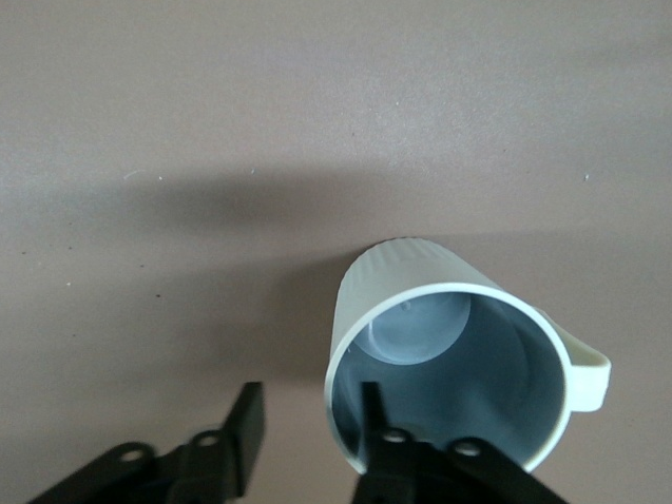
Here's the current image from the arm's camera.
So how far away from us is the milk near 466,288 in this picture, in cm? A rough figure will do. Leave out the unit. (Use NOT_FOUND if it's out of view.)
NOT_FOUND
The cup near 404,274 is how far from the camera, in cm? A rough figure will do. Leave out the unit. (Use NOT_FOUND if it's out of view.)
15
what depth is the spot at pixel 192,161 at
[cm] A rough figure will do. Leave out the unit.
21
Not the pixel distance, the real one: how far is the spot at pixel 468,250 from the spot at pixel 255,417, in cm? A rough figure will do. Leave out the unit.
14
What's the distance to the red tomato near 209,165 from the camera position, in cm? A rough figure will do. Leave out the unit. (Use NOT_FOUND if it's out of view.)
NOT_FOUND
